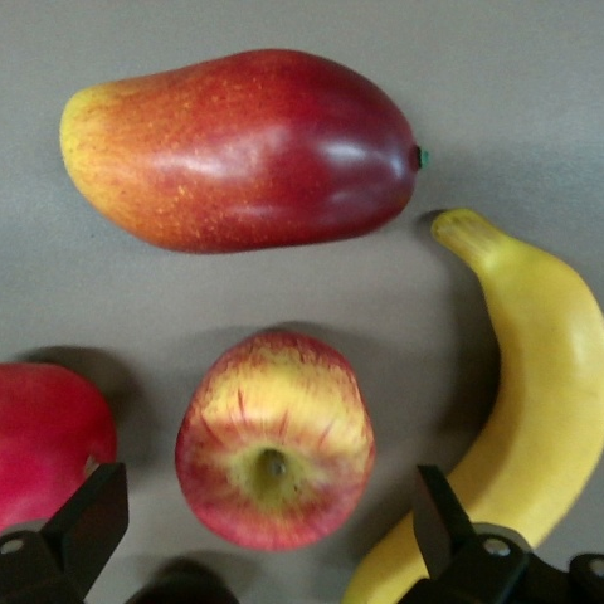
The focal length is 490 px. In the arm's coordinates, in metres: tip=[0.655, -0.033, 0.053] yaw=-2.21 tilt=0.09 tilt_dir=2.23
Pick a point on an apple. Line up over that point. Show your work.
Apple: pixel (276, 452)
Spot straight below the gripper: (270, 491)
Error right in the image ~ 0.003 m
Error up in the image ~ 0.013 m
Image right, in the arm's axes = (cos(yaw), sin(yaw)) = (cos(-2.21), sin(-2.21)) = (-0.597, -0.803)
Image up, in the arm's axes = (-sin(yaw), cos(yaw)) = (0.803, -0.597)
Move = error right * image right + error up * image up = 0.003 * (-0.597, -0.803) + 0.013 * (0.803, -0.597) = (0.009, -0.010) m
Goal = tip + move = (0.655, -0.033) + (0.009, -0.010) = (0.664, -0.043) m
Length of the move = sqrt(0.009**2 + (-0.010)**2) = 0.013 m
Already lined up (within 0.02 m)? 0.013 < 0.02, so yes
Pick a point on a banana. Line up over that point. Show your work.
Banana: pixel (527, 466)
Spot straight below the gripper: (270, 491)
Error right in the image ~ 0.096 m
Error up in the image ~ -0.003 m
Image right, in the arm's axes = (cos(yaw), sin(yaw)) = (cos(-2.21), sin(-2.21)) = (-0.597, -0.803)
Image up, in the arm's axes = (-sin(yaw), cos(yaw)) = (0.803, -0.597)
Move = error right * image right + error up * image up = 0.096 * (-0.597, -0.803) + (-0.003) * (0.803, -0.597) = (-0.060, -0.075) m
Goal = tip + move = (0.655, -0.033) + (-0.060, -0.075) = (0.595, -0.108) m
Length of the move = sqrt((-0.060)**2 + (-0.075)**2) = 0.096 m
Already lined up (within 0.02 m)? 0.096 >= 0.02, so no
